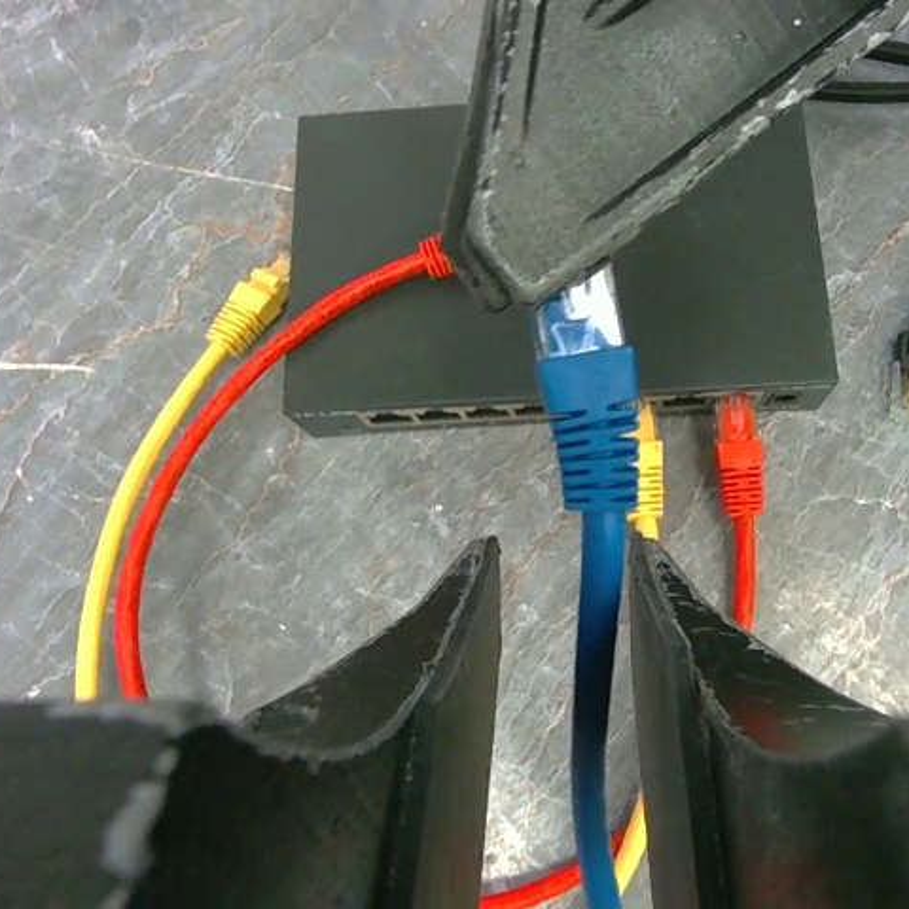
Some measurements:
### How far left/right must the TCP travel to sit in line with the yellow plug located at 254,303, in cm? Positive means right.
-9.9

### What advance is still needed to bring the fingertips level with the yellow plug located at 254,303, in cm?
12.0

